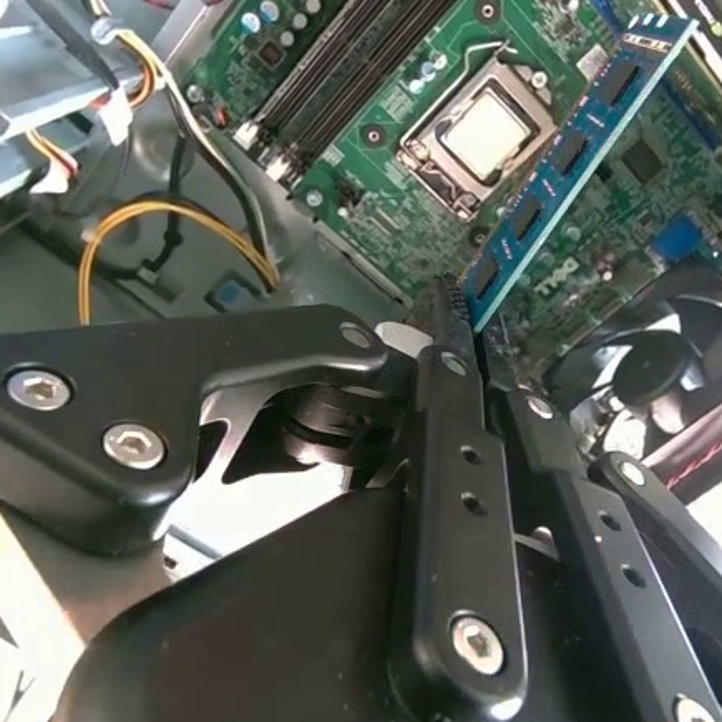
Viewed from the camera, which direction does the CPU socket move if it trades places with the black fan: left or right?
right
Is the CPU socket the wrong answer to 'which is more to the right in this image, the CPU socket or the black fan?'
yes
